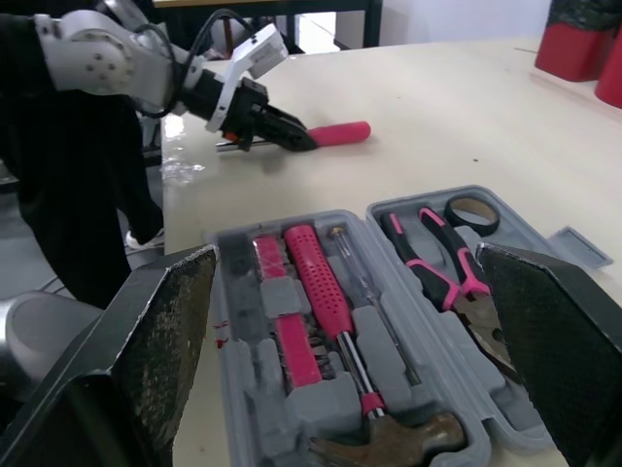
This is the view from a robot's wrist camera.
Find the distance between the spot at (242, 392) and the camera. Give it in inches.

Its depth is about 8.0 inches.

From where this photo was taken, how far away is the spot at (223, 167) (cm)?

The camera is 40.7 centimeters from the spot at (223, 167).

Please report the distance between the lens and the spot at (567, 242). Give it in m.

It's roughly 0.297 meters from the lens.

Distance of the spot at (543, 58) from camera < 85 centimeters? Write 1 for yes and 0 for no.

1

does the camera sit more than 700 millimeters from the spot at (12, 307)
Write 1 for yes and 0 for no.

0

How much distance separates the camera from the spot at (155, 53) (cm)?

I'd estimate 33.8 centimeters.

